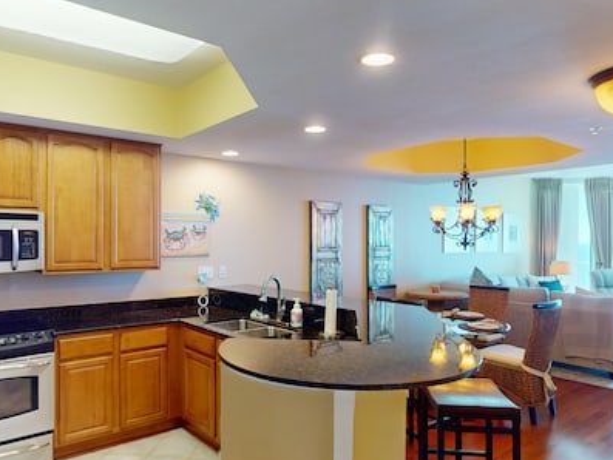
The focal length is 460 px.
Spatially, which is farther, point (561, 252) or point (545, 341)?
point (561, 252)

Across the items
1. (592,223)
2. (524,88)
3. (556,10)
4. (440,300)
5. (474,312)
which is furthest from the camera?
(592,223)

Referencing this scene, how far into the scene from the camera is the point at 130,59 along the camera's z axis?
2.94 metres

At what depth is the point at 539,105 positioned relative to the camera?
9.48 ft

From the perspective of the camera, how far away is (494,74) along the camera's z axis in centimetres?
235

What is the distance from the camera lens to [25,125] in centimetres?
311

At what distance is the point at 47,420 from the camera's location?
299 cm

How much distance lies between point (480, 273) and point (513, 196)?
2.76 meters

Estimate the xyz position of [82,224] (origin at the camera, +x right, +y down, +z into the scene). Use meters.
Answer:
(-1.71, -0.04, 3.39)

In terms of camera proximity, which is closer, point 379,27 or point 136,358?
point 379,27

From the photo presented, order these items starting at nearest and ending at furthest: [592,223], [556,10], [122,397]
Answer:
[556,10]
[122,397]
[592,223]

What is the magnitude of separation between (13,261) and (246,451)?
2.14 metres

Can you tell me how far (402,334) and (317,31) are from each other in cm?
155

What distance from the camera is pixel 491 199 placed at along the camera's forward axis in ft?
28.6

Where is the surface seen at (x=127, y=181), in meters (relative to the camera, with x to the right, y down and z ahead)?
(-1.46, -0.39, 3.63)

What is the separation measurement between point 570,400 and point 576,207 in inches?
251

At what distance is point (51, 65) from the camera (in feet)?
9.74

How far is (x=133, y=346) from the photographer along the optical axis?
3450mm

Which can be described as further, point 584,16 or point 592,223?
point 592,223

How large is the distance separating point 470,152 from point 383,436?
13.5 feet

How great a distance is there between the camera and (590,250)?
9574 mm

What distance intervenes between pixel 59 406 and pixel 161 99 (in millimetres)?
2384

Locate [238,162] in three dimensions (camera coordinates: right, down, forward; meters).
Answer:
(-0.70, -0.69, 4.65)
